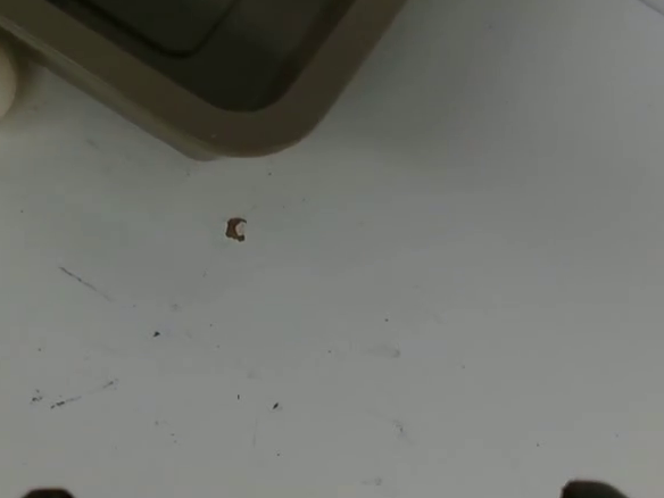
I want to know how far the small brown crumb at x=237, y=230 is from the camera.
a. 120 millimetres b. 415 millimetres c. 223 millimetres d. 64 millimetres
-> b. 415 millimetres
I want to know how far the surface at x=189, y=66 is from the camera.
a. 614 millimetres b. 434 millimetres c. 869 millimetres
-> b. 434 millimetres
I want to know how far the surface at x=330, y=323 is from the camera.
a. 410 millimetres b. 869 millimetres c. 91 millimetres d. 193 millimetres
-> a. 410 millimetres
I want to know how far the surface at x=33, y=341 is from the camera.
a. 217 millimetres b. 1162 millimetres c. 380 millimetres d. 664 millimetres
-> c. 380 millimetres
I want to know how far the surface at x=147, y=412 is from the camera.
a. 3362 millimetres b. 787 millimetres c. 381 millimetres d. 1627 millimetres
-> c. 381 millimetres
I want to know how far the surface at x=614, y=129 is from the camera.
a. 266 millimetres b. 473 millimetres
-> b. 473 millimetres
